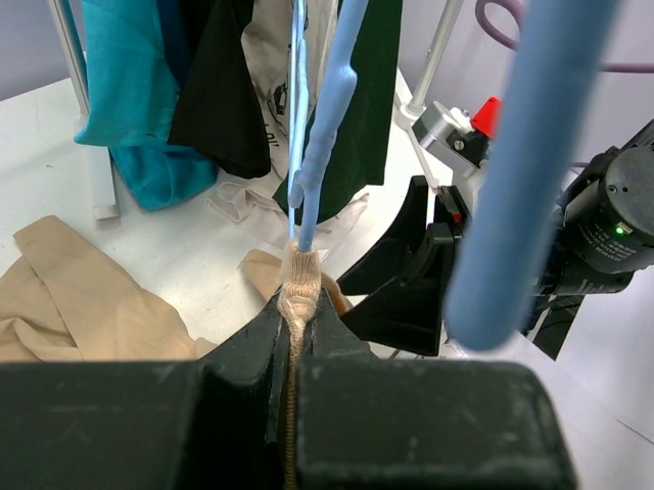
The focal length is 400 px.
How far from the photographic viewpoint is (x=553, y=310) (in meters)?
0.58

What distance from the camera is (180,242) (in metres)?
0.54

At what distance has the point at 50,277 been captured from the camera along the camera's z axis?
18.77 inches

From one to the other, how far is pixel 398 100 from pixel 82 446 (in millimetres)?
831

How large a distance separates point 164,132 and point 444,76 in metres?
0.61

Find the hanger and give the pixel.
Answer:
(333, 101)

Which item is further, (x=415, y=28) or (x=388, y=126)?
(x=415, y=28)

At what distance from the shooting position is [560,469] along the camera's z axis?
0.03 metres

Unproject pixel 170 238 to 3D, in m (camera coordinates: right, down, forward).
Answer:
(-0.201, -0.014, 0.538)

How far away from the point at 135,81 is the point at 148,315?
26.5 centimetres

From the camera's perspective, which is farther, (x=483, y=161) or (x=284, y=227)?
(x=284, y=227)

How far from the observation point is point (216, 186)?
23.63 inches

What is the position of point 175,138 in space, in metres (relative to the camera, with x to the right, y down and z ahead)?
(-0.144, -0.111, 0.400)

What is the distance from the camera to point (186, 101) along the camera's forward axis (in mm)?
375

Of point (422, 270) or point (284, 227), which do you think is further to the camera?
point (284, 227)

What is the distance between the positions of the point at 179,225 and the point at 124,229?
0.233ft

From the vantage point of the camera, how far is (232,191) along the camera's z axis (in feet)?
1.87

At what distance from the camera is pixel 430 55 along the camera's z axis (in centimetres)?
65.2
